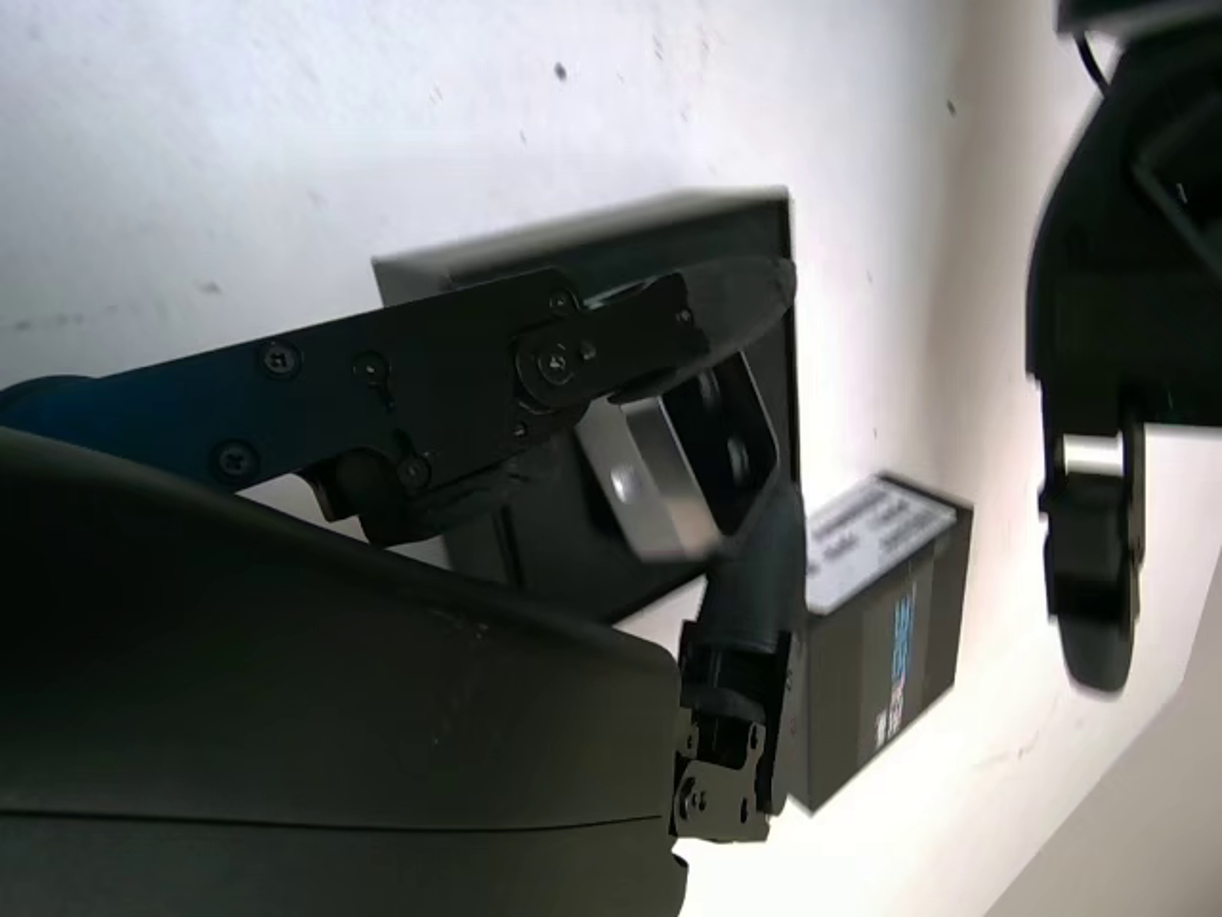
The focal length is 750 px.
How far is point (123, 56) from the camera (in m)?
0.117
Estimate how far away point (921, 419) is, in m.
0.272
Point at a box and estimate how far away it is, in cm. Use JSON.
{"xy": [888, 545], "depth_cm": 23.4}
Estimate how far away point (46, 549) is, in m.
0.046
